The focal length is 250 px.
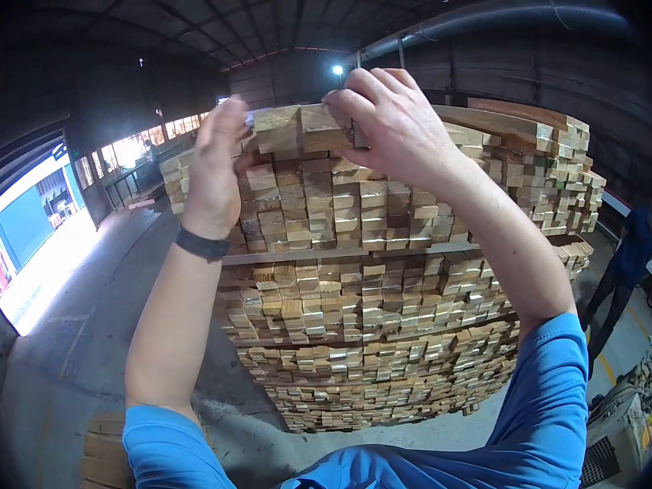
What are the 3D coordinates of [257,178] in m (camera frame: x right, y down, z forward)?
(-0.127, -0.124, 0.443)

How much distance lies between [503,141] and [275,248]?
0.545m

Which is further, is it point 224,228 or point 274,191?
point 274,191

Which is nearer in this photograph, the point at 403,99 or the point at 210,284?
the point at 403,99

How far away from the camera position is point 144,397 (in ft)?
0.614

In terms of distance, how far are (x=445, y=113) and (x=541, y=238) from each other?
1.869 ft

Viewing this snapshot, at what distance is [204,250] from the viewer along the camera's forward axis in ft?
0.723

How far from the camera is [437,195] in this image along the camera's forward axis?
0.755ft

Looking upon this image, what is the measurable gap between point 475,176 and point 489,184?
0.82 inches

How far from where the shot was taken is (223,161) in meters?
0.201

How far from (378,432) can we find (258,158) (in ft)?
5.373

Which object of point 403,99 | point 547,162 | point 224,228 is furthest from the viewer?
point 547,162

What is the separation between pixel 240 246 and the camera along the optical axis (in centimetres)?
55.0

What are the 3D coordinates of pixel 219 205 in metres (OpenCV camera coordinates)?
(-0.096, -0.036, 0.213)

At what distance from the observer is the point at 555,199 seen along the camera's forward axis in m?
0.463

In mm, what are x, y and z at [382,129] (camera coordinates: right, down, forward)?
(50, -102, 200)

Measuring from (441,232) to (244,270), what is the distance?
1.544 feet

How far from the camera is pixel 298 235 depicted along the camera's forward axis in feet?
1.705

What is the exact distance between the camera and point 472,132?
1.286ft

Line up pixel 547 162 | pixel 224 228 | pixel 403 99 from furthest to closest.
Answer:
pixel 547 162, pixel 224 228, pixel 403 99

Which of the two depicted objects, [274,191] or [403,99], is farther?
[274,191]

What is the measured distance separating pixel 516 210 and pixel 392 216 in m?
0.288

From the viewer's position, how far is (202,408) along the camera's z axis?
1.429 metres
